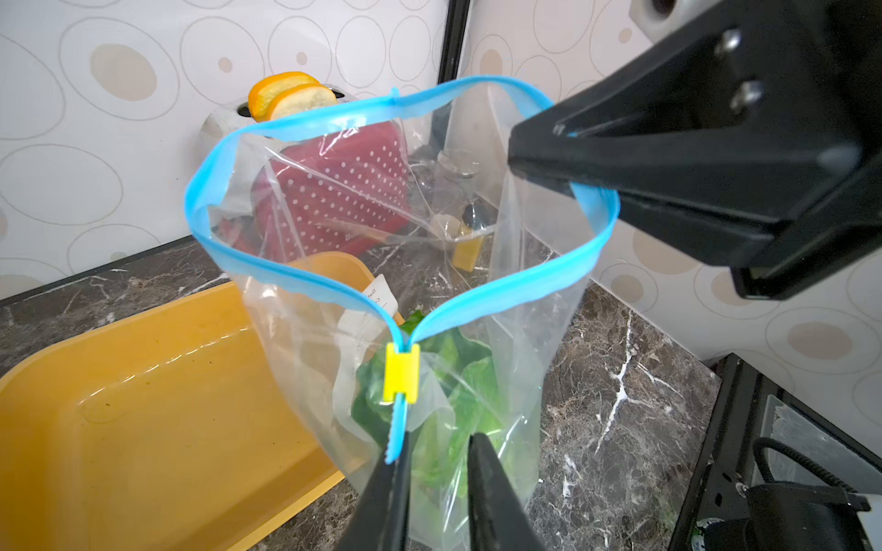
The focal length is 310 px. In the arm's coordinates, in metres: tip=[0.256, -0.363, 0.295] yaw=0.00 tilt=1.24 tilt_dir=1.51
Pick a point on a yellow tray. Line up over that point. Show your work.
Yellow tray: at (157, 448)
Spot straight below the gripper: (390, 544)
Offset right in the image: about -0.244 m
Offset up in the image: about 0.068 m
Image right, in the arm's axes = (cos(yaw), sin(yaw)) = (cos(0.00), sin(0.00)) = (1.000, 0.000)
Image up, in the arm's axes = (-sin(yaw), cos(yaw)) = (0.000, 1.000)
Move = offset right * image right + offset up * image up = -0.244 * (1.000, 0.000) + 0.068 * (0.000, 1.000) = (-0.244, 0.068) m
Target = tip + move = (0.256, -0.363) + (-0.244, 0.068) = (0.012, -0.295) m
Distance to move = sqrt((-0.244)^2 + 0.068^2) = 0.253 m
Lined up before the move (within 0.02 m)? 0.253 >= 0.02, so no
